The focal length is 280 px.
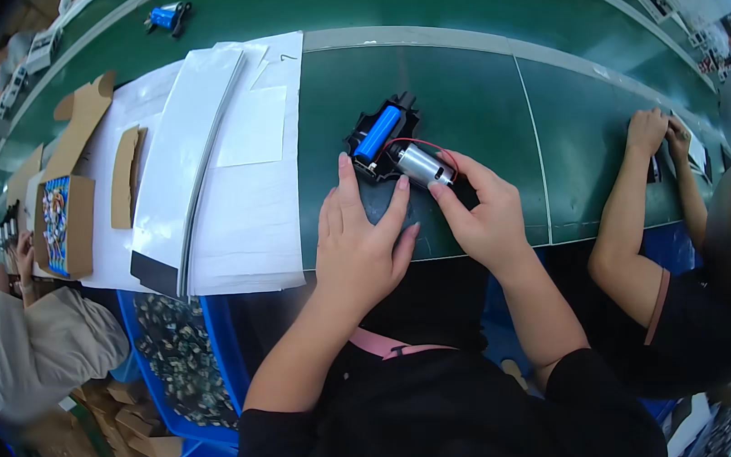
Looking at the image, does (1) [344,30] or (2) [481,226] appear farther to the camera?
(1) [344,30]

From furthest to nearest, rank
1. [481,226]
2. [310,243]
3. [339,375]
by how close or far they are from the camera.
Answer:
[339,375], [310,243], [481,226]

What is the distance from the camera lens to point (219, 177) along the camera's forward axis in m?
0.321

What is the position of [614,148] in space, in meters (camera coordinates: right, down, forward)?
(0.441, -0.146, 0.332)

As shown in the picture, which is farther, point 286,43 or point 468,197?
point 286,43

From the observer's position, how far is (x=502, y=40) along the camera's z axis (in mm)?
338

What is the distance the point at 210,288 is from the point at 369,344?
0.238 metres

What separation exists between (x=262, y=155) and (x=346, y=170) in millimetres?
121

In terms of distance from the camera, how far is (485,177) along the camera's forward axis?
9.84 inches

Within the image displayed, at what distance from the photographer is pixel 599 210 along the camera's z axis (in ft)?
1.084

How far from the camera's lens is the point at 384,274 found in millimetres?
287

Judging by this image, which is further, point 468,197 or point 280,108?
point 280,108

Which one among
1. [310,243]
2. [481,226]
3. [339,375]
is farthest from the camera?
[339,375]

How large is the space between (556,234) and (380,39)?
37.4 cm

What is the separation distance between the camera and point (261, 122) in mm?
324

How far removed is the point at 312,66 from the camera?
32.8 cm

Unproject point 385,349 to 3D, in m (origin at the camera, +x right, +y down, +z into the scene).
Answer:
(0.028, 0.177, 0.381)

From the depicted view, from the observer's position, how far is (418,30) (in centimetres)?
33.4

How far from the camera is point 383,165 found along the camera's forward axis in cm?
30.0

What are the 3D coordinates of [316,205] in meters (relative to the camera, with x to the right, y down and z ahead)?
(-0.058, -0.027, 0.323)

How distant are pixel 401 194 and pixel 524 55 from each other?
331mm

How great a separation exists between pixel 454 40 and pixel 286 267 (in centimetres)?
39.8

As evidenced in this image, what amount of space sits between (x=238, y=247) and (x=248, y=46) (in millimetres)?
292
